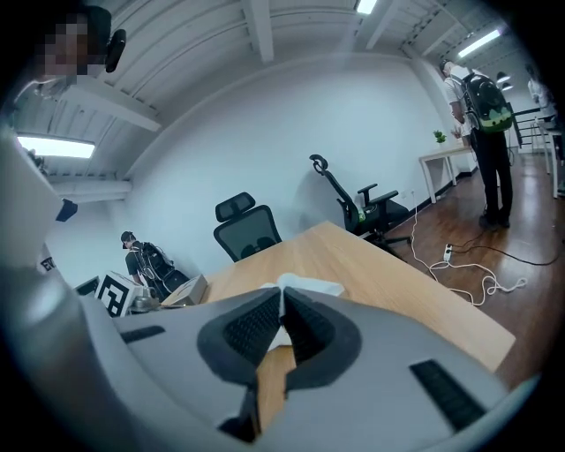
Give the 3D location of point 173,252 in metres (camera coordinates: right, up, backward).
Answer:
(-1.628, -0.431, -1.641)

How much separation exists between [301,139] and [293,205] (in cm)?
78.8

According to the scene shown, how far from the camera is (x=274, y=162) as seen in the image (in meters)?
1.461

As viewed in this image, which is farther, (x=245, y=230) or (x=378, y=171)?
(x=378, y=171)

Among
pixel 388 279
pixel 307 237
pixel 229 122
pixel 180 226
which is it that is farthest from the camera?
pixel 180 226

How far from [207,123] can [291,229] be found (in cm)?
177.6

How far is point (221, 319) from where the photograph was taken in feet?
0.196

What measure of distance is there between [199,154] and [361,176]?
2052 mm

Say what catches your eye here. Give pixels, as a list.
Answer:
- wipe (305, 283)

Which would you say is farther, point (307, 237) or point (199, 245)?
point (199, 245)

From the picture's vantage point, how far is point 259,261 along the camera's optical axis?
2.144ft

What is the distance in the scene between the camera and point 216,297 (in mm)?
461

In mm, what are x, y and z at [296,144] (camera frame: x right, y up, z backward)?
(157, 933, -1421)

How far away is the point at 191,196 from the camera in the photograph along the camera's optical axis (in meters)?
1.522

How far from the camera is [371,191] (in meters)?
1.479

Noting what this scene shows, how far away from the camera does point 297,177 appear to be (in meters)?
1.483

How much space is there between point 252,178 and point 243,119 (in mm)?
779

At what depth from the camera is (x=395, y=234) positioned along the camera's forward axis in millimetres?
1433
